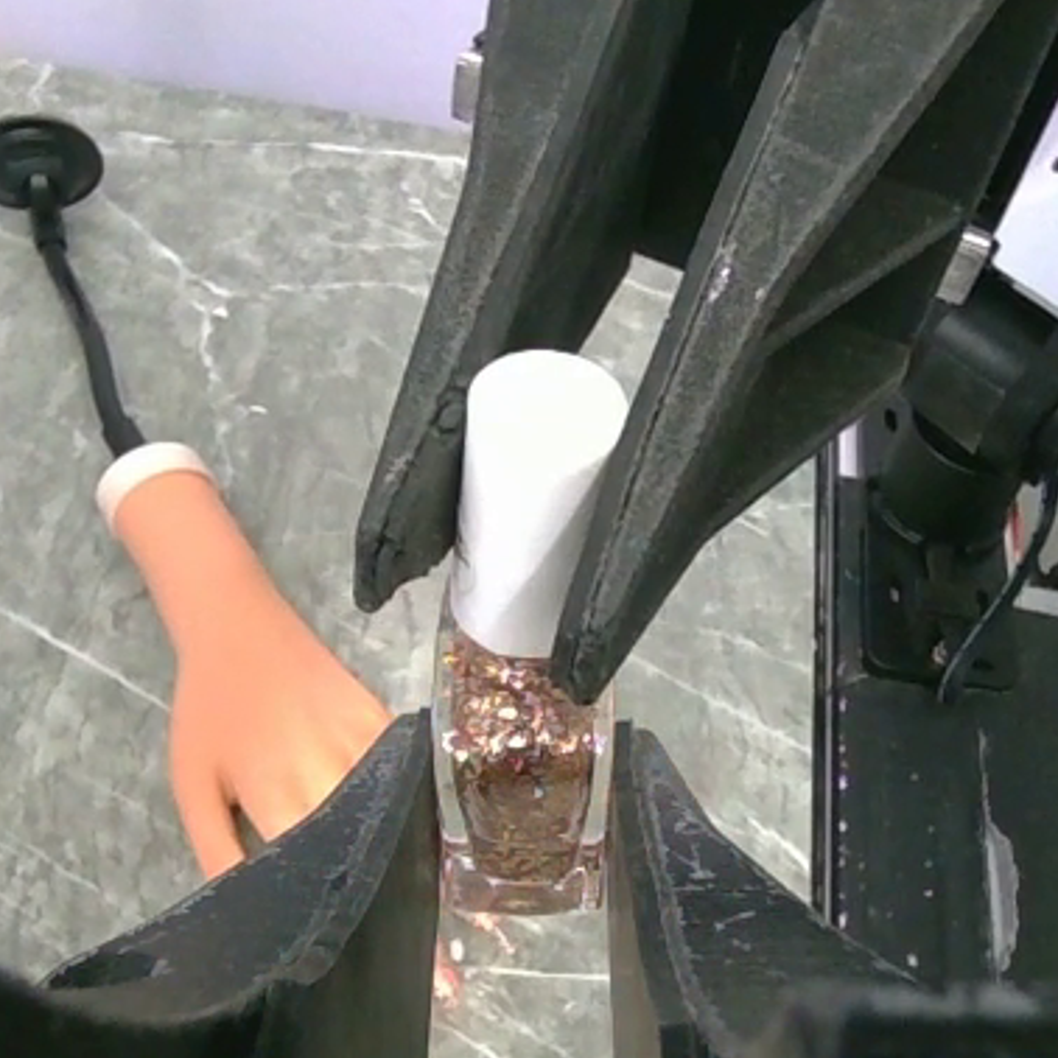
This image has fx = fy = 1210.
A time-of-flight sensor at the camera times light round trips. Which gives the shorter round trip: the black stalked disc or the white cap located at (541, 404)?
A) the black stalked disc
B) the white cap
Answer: B)
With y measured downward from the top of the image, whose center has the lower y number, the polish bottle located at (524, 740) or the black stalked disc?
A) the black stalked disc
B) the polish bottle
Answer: A)
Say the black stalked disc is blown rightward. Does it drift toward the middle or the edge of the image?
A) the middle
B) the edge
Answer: A)
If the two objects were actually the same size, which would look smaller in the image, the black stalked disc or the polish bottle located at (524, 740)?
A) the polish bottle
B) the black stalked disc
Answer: B)
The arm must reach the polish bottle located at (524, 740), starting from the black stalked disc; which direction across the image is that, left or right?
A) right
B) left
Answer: A)
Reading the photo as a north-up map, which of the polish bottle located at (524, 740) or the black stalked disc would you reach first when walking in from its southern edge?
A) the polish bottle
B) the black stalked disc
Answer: A)
